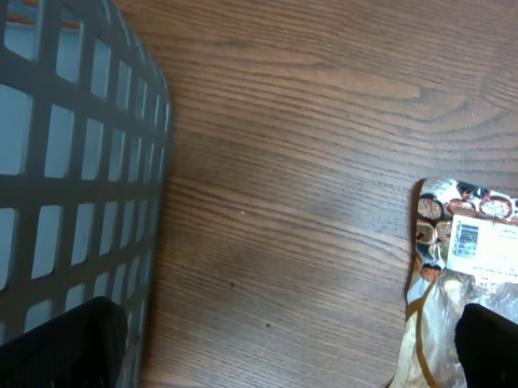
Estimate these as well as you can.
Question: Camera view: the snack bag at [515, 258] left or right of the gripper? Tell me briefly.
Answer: Right for the snack bag at [515, 258].

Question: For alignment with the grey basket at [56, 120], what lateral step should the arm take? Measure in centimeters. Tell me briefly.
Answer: Probably 8.8 centimeters to the left.

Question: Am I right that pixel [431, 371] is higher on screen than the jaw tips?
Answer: No.

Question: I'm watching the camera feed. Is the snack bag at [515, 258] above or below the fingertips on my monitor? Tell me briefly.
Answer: The snack bag at [515, 258] appears above the fingertips in the camera image.

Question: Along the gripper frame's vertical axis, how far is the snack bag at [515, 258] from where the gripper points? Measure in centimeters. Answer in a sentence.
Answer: It's 7.4 centimeters down.

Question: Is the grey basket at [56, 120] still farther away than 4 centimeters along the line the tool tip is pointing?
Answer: Yes

